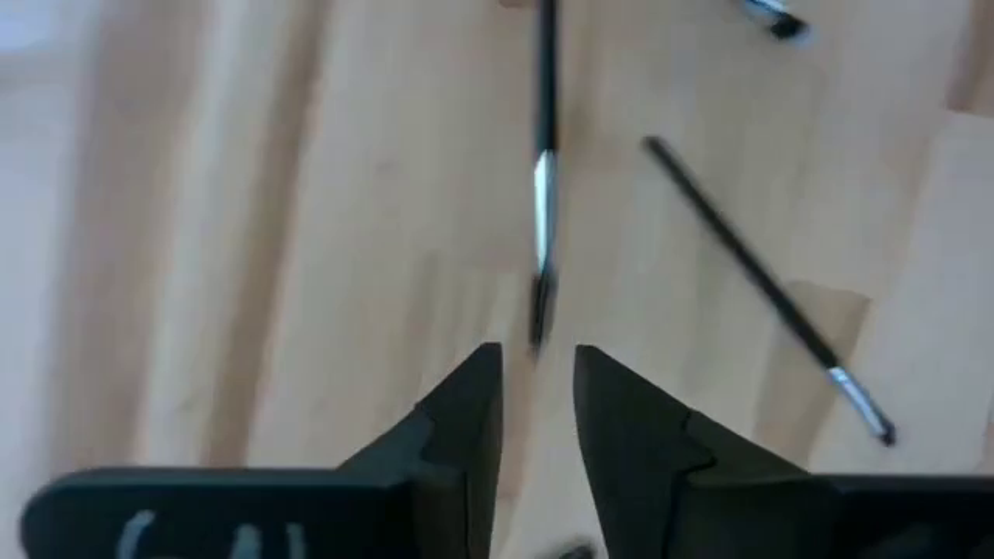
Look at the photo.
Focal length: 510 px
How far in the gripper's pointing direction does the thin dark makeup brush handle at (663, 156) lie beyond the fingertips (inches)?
3.5 in.
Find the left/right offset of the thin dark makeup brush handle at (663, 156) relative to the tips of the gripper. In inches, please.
Right by 1.9 in.
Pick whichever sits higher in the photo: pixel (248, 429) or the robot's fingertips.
The robot's fingertips.
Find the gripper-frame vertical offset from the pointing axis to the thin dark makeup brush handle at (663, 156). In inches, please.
Up by 1.5 in.
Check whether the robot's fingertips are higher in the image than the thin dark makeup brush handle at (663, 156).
No.
